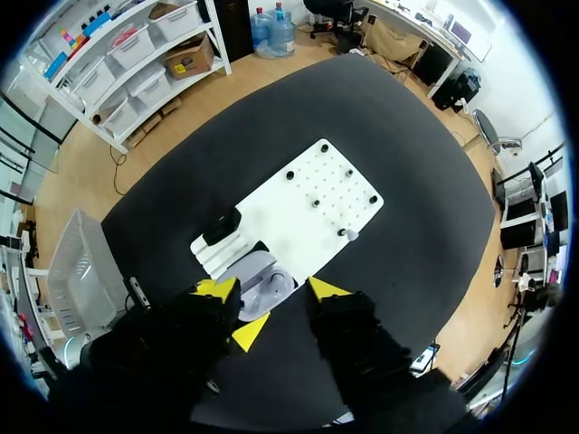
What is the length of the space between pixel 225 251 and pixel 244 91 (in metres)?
1.434

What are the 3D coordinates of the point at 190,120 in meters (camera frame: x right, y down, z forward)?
(-0.676, -0.693, 1.239)

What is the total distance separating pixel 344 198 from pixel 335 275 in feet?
0.403

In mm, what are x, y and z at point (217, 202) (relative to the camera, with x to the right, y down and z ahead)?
(-101, -13, 306)

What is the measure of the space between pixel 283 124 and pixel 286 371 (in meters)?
0.447

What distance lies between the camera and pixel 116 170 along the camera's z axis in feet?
3.843

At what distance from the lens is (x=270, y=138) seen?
33.0cm

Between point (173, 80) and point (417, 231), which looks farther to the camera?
point (173, 80)

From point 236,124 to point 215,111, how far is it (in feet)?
3.758

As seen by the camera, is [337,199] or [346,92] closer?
[337,199]

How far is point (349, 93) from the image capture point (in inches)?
13.98

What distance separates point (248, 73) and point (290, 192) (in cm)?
158.6

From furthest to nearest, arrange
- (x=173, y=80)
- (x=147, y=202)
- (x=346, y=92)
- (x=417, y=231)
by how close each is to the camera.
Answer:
(x=173, y=80) → (x=346, y=92) → (x=147, y=202) → (x=417, y=231)

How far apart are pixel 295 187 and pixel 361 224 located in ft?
0.401

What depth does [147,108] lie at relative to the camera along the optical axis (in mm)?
1088

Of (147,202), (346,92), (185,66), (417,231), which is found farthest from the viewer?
(185,66)

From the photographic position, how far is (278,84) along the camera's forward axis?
36.2 centimetres

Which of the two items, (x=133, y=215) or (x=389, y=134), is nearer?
(x=133, y=215)

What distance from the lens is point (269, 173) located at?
1.034ft

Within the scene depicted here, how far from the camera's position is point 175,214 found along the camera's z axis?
0.303 meters

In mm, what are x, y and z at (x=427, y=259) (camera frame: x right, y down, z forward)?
(282, 93, 273)

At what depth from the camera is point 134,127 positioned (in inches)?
43.11

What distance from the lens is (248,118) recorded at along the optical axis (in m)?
0.342
